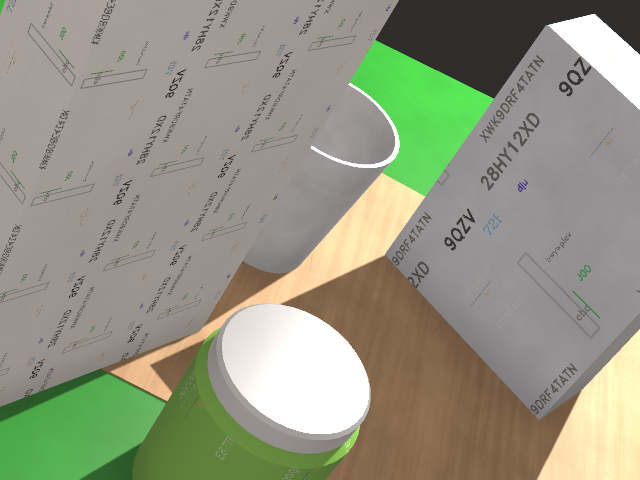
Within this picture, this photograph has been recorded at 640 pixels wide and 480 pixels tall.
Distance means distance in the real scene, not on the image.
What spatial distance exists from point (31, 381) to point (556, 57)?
36.4cm

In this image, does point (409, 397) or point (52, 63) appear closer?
point (52, 63)

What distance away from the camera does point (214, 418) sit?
564 mm

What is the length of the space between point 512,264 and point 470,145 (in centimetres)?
8.3

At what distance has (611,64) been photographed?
74.1 cm

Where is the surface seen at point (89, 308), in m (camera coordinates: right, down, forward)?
(-0.116, 0.034, 0.611)

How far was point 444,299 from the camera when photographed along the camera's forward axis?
0.842 meters

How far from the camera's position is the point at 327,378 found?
0.587 meters

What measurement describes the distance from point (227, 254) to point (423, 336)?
20.2 centimetres

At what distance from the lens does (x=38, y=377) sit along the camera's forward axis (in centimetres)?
63.3

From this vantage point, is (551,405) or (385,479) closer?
(385,479)

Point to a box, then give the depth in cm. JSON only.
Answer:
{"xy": [541, 218], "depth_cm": 77.5}

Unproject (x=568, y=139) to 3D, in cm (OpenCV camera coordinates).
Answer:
(15.3, -6.2, 74.9)

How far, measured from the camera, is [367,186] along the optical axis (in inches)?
29.71

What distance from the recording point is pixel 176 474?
592 millimetres

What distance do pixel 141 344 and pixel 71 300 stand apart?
0.104m

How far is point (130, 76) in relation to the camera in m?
0.480

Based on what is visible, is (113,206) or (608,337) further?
(608,337)
